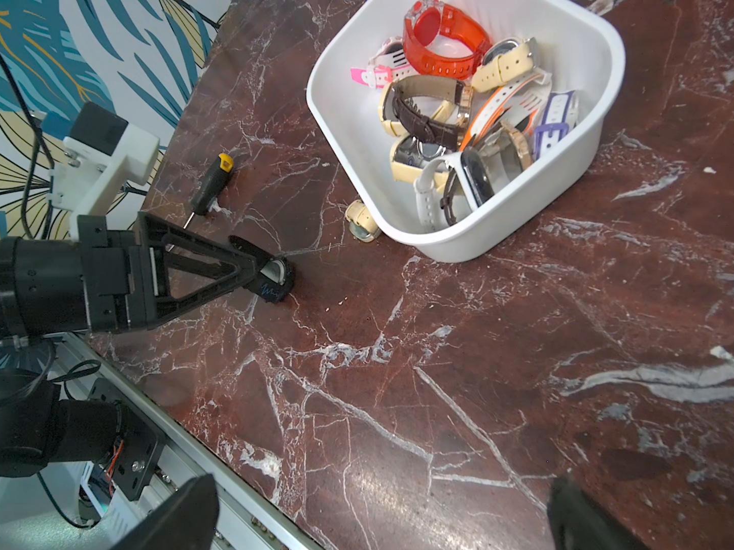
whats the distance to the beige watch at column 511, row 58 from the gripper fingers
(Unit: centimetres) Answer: approx 24.5 centimetres
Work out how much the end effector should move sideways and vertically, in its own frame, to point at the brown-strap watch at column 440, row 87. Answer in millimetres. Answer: Move the gripper 51 millimetres right and 108 millimetres up.
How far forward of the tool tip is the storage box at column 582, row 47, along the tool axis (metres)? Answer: About 0.186 metres along the axis.
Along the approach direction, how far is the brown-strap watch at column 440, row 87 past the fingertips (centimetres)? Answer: 26.8 centimetres from the fingertips.
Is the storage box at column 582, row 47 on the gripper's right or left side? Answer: Going by the photo, right.
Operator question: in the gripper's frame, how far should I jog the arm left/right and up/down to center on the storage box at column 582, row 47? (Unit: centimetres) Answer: To line the gripper up with the storage box at column 582, row 47 in its own frame, it should move 12.3 centimetres right and 12.3 centimetres up.
